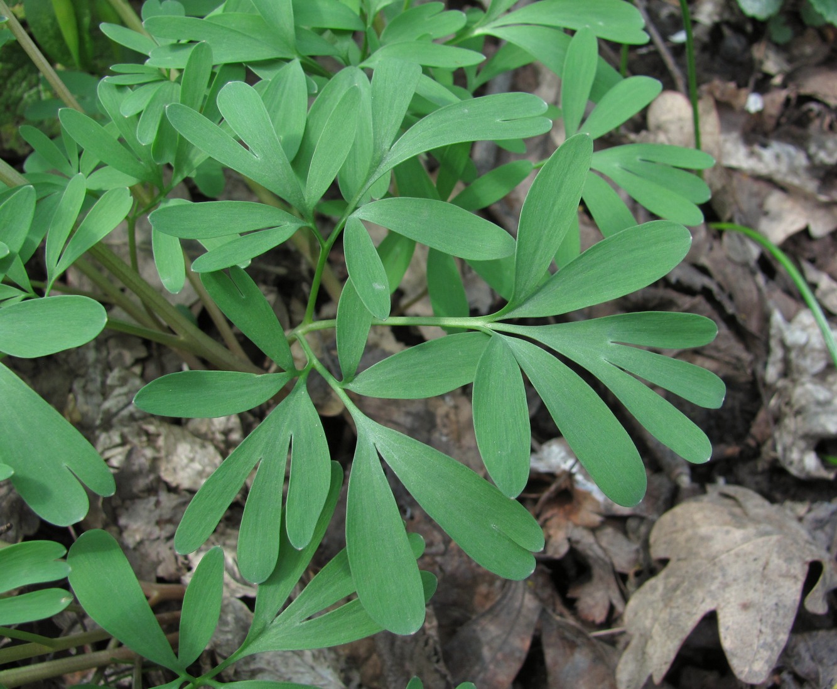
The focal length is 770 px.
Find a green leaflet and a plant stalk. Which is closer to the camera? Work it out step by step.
Green leaflet: at (643, 366), depth ≈ 13.9 cm
Plant stalk: at (170, 314), depth ≈ 16.9 cm
Depths: 13.9 < 16.9
Answer: green leaflet
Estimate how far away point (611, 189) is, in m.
0.17
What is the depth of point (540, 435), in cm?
22.8
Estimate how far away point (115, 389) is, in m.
0.20
